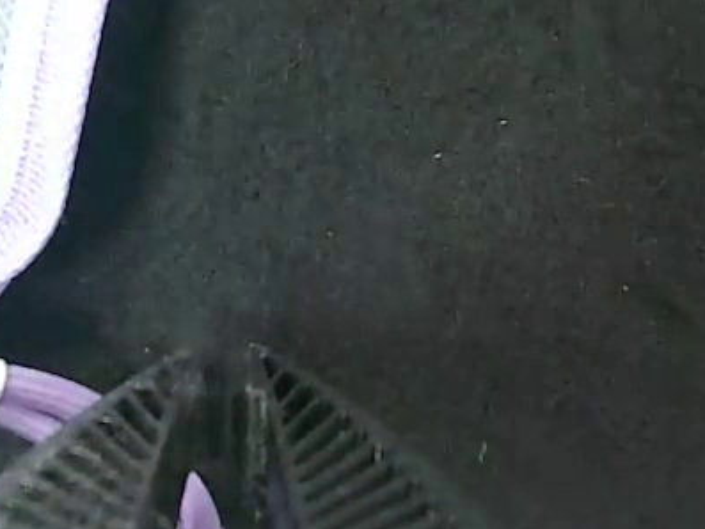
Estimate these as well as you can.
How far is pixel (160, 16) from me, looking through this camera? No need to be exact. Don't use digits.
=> One hundred forty-three millimetres
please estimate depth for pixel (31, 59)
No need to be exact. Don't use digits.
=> One hundred twenty-seven millimetres
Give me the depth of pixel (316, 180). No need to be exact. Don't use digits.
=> One hundred forty-seven millimetres
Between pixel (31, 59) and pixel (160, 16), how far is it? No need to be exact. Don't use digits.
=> Twenty-six millimetres
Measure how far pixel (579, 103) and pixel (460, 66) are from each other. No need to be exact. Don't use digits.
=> Twenty-three millimetres
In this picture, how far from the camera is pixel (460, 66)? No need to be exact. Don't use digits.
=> One hundred fifty-one millimetres
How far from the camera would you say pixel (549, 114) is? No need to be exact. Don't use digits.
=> One hundred fifty-three millimetres
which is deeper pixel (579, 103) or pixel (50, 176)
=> Pixel (579, 103)
